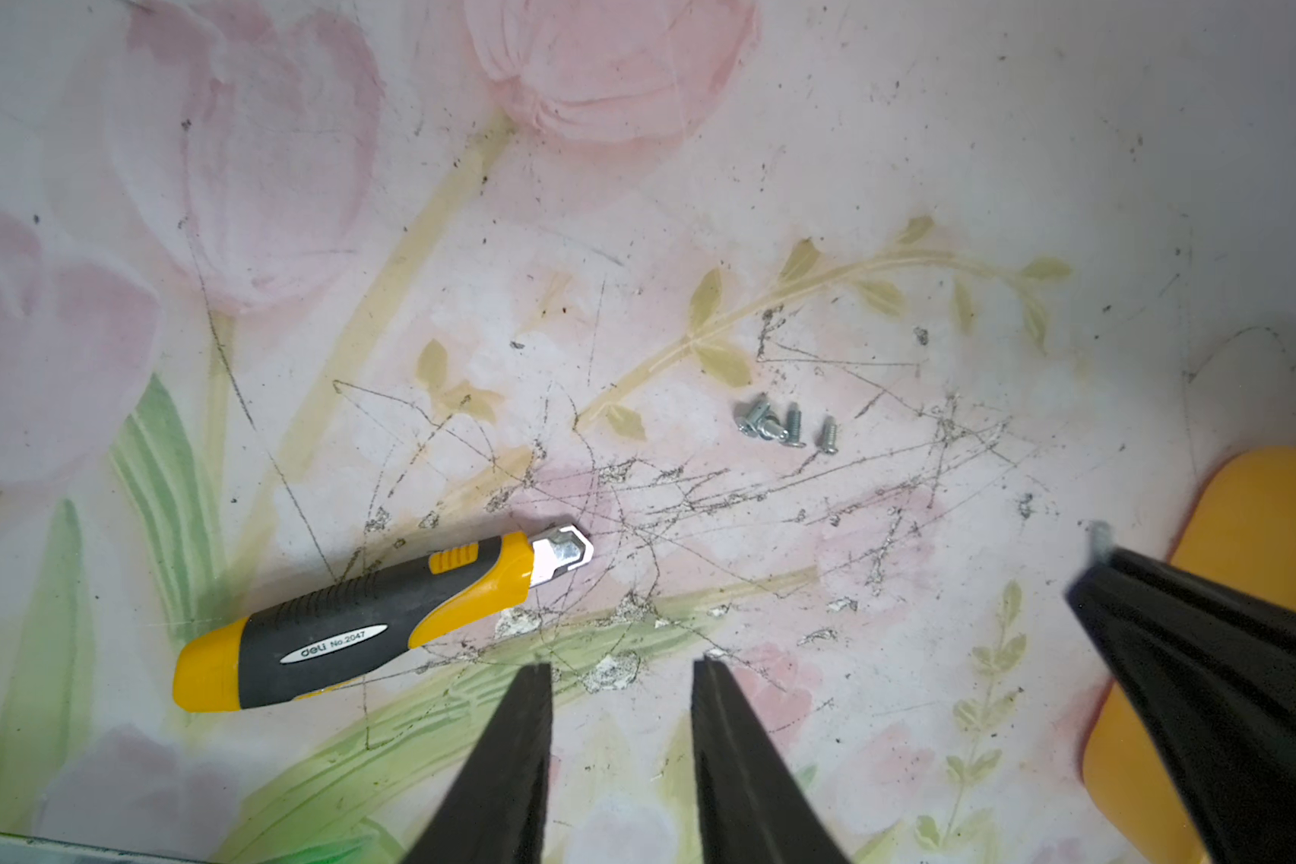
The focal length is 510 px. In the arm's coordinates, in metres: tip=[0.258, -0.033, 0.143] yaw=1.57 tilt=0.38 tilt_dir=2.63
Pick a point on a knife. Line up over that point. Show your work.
Knife: pixel (376, 623)
Going straight down, the gripper lands at: (565, 485)
Offset right in the picture: about -0.074 m
Offset up in the picture: about -0.041 m
Picture right, in the arm's axes = (cos(yaw), sin(yaw)) = (cos(1.57), sin(1.57)) = (0.001, 1.000)
Picture up, in the arm's axes = (-sin(yaw), cos(yaw)) = (-1.000, 0.001)
Move = offset right * picture right + offset up * picture up = -0.074 * (0.001, 1.000) + (-0.041) * (-1.000, 0.001) = (0.041, -0.074) m
Target = tip + move = (0.258, -0.033) + (0.041, -0.074) = (0.299, -0.107) m
Length of the move = sqrt(0.041^2 + (-0.074)^2) = 0.085 m
Lined up before the move (within 0.02 m)? 0.085 >= 0.02, so no
